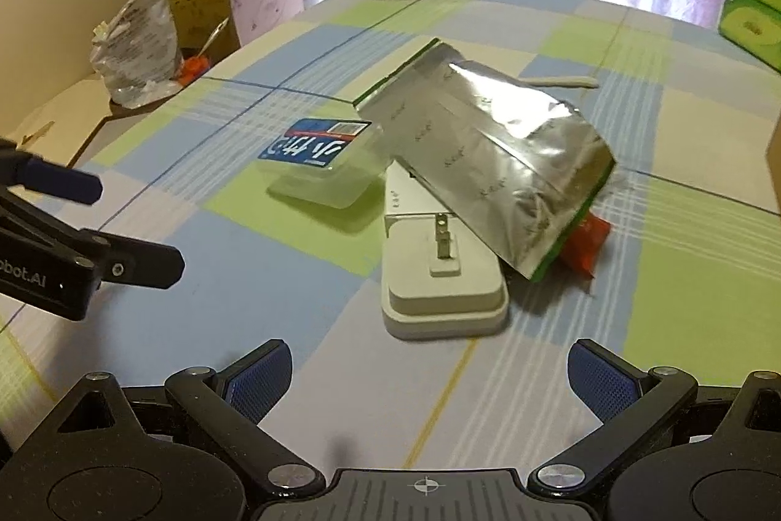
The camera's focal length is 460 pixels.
For the silver foil bag seen at (510, 155), the width is 8.3 centimetres.
